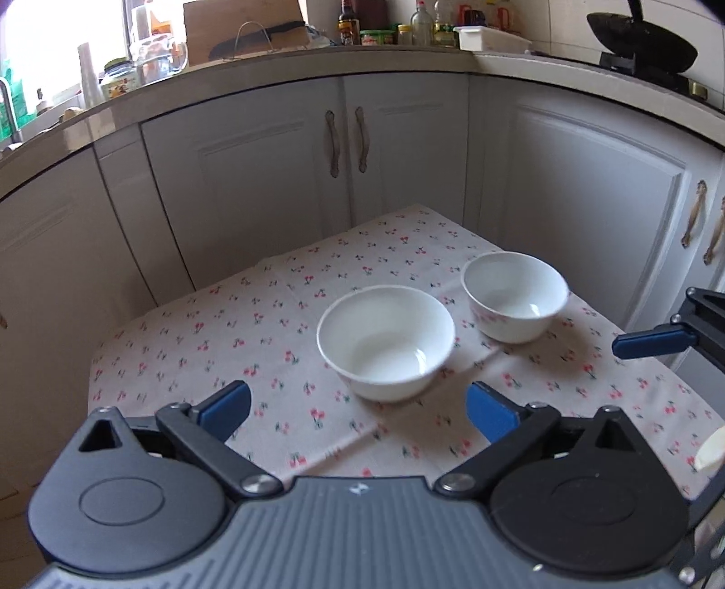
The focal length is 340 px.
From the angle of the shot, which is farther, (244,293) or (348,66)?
(348,66)

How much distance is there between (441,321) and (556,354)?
0.132 metres

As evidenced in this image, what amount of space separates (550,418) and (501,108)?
32.73 inches

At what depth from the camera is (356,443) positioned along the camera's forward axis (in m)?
0.252

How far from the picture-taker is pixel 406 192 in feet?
2.609

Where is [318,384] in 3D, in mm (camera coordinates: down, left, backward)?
(73, 37, -299)

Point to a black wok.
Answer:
(643, 49)

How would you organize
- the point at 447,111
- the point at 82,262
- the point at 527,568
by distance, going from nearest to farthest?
the point at 527,568 → the point at 82,262 → the point at 447,111

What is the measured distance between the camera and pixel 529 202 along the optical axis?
74.1 cm

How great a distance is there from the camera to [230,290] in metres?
0.421

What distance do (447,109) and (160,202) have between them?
68.3 cm

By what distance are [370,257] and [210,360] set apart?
243mm

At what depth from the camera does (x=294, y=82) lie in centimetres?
51.3

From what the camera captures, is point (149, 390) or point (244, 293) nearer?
point (149, 390)

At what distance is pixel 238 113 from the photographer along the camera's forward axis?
49.4cm

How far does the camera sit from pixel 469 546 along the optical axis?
0.039 m

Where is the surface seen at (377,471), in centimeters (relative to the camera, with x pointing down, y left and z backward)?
(12.7, -1.3, -23.4)

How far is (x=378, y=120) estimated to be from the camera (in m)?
0.644

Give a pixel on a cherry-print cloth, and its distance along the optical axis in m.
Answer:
[281,326], 0.362 m
